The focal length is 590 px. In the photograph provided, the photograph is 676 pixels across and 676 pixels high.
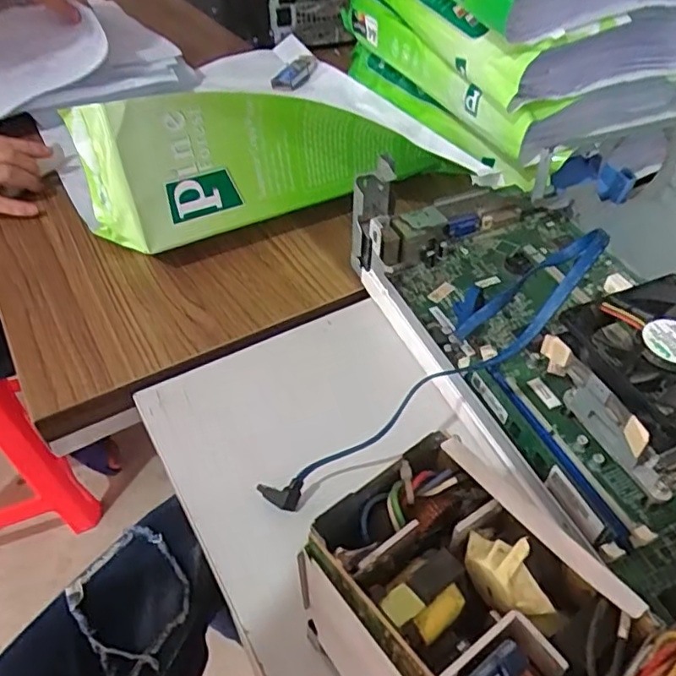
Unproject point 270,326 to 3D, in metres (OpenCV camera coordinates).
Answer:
(-0.052, -0.009, 0.455)

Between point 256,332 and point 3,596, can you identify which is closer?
point 256,332

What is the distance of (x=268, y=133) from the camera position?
490 millimetres

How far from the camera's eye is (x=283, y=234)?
547 millimetres

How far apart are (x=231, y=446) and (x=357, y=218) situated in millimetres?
208

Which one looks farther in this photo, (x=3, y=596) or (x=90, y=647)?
(x=3, y=596)

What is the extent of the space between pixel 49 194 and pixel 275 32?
533mm

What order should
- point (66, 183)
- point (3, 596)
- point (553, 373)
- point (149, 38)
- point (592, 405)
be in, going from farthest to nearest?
point (3, 596), point (149, 38), point (66, 183), point (553, 373), point (592, 405)

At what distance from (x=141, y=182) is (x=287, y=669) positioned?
377 mm

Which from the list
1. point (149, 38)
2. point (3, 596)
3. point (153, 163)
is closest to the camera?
point (153, 163)

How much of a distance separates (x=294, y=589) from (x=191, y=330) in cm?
21.6

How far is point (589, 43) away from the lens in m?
0.53

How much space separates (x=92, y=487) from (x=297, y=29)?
961mm

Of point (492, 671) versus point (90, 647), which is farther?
point (90, 647)

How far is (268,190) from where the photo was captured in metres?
0.54

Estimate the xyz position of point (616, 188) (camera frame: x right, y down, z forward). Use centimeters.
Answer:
(27.2, -14.6, 57.5)

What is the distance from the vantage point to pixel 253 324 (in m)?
0.46

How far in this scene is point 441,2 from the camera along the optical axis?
0.57m

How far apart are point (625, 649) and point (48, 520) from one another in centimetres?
120.2

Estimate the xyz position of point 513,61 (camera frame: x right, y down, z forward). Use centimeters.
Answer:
(14.8, -23.3, 49.6)

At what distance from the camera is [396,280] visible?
486 mm

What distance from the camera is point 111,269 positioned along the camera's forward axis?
1.664 ft

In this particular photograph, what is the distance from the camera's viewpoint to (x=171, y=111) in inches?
17.21
